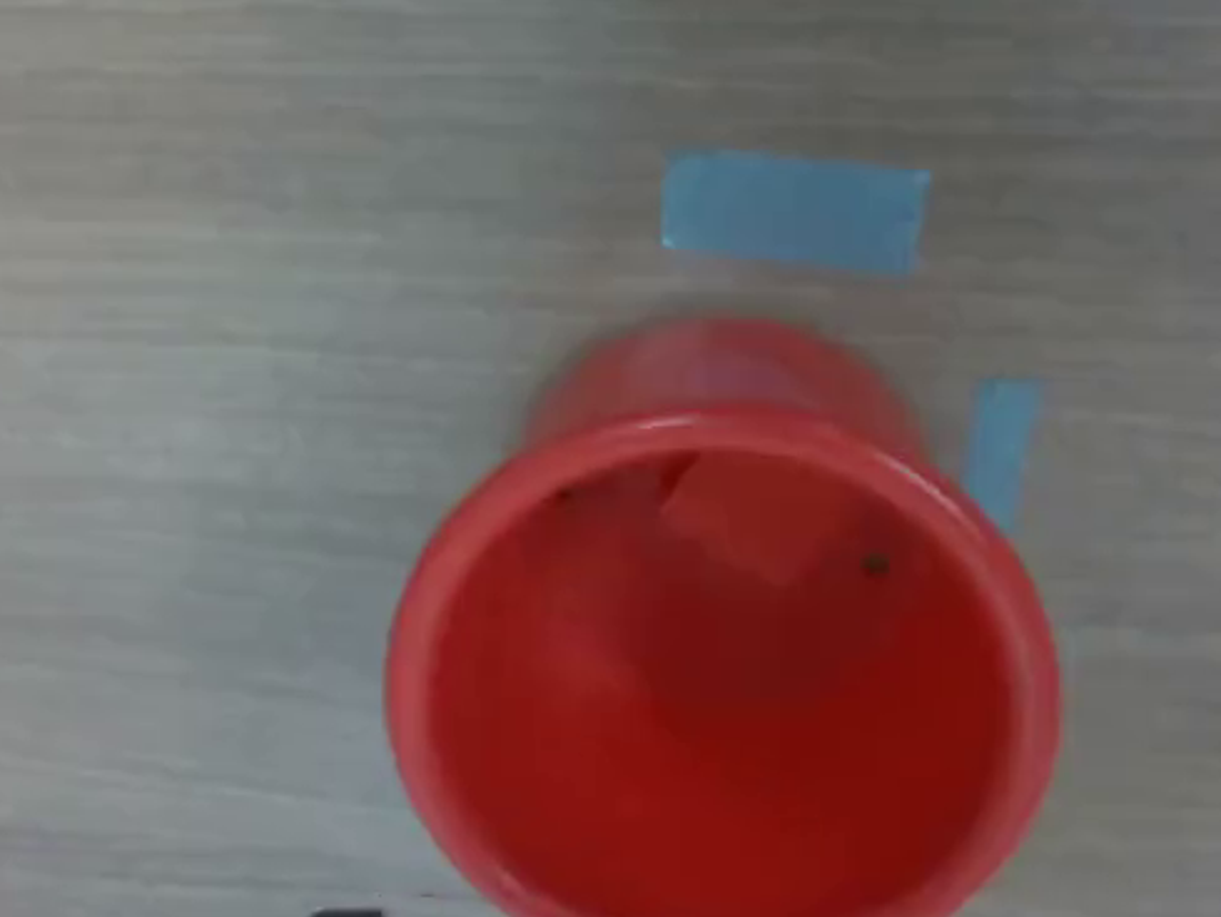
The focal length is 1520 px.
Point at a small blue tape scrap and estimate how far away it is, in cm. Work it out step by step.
Position in the image: (845, 218)
Opposite edges: (664, 194), (919, 225)
Size in the image = √((919 − 664)² + (225 − 194)²) = 257 px
Actual size ≈ 4.4 cm
Depth = focal length × actual size / size in the image = 1520 × 4.4 / 257 = 26.0 cm
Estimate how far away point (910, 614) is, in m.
0.27
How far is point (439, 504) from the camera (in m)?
0.29
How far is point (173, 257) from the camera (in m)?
0.28
